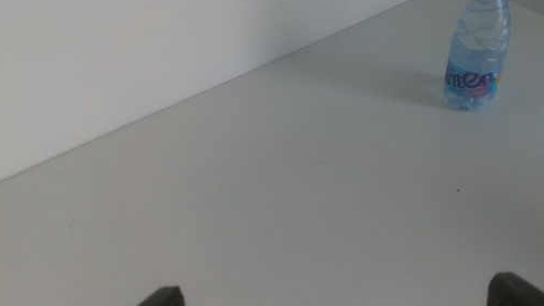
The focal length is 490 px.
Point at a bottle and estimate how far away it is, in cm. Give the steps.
Pixel: (478, 58)
Opposite edges: (451, 45), (506, 56)
Apparent size = sqrt((506 - 451)^2 + (56 - 45)^2) = 56 px
Real size: about 6.3 cm
Depth = focal length * real size / apparent size = 490 * 6.3 / 56 = 55.1 cm
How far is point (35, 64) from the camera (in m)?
0.511
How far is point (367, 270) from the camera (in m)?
0.461
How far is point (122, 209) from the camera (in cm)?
53.2
